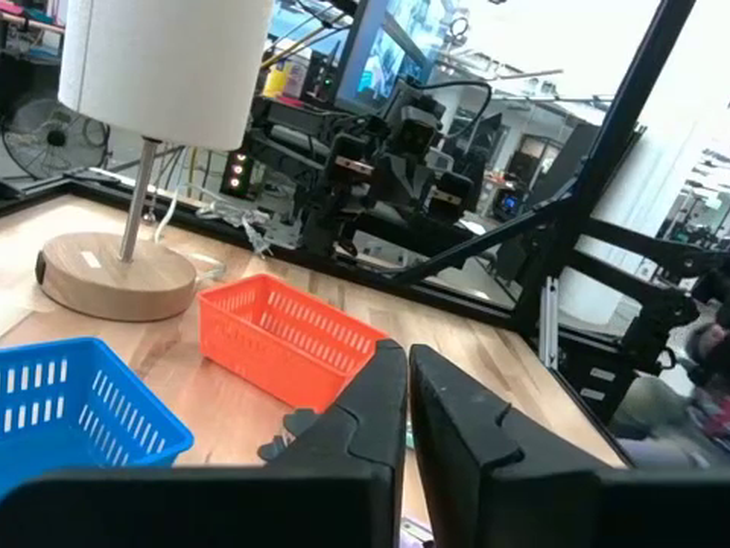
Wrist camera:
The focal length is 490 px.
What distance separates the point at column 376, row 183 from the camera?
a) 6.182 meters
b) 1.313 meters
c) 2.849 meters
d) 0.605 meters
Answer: d
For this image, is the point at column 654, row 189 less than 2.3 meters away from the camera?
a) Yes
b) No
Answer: b
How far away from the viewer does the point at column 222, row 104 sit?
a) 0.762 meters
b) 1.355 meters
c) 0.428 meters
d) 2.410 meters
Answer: c
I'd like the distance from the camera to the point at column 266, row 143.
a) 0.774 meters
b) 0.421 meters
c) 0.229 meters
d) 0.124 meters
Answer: a
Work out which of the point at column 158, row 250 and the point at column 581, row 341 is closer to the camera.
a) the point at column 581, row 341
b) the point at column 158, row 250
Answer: b
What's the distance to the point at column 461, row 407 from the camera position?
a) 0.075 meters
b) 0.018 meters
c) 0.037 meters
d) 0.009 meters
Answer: a
